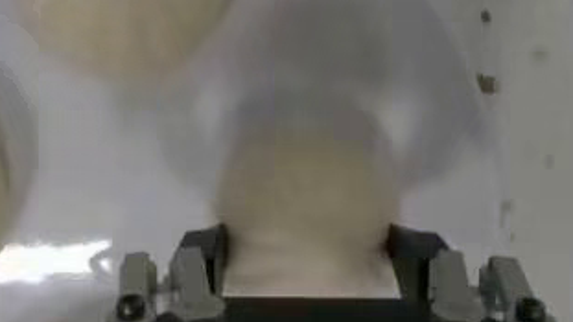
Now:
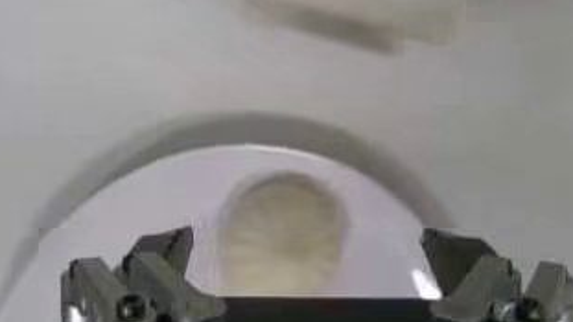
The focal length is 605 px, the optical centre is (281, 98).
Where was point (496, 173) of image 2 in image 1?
out of view
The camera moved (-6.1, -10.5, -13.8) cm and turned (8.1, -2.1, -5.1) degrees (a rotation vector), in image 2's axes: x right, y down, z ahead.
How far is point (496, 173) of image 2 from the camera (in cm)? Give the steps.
Same point in image 1: out of view, so can't triangulate
Depth ≈ 41.4 cm
